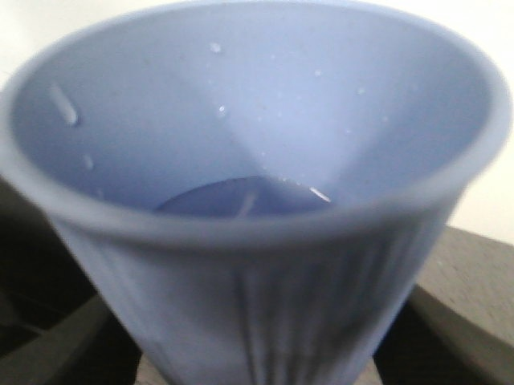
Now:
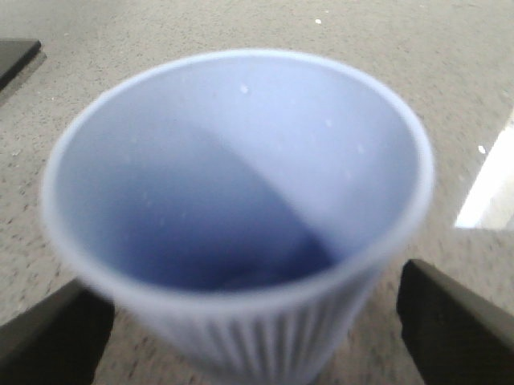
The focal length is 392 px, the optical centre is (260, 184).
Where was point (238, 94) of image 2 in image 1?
moved
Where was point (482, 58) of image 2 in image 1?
out of view
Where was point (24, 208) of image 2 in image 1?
out of view
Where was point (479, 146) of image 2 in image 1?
out of view
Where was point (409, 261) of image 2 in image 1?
on the gripper
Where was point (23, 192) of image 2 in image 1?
out of view
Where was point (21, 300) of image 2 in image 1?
out of view
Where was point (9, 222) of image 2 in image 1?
out of view
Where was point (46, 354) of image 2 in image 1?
on the gripper
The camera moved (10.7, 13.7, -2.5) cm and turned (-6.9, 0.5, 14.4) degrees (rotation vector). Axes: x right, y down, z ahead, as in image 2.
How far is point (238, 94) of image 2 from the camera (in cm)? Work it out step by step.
Match in image 1: it moved, so can't triangulate
Estimated depth ~ 12.2 cm
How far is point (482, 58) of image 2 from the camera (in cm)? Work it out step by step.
Match in image 1: out of view, so can't triangulate
Estimated depth ~ 30.6 cm
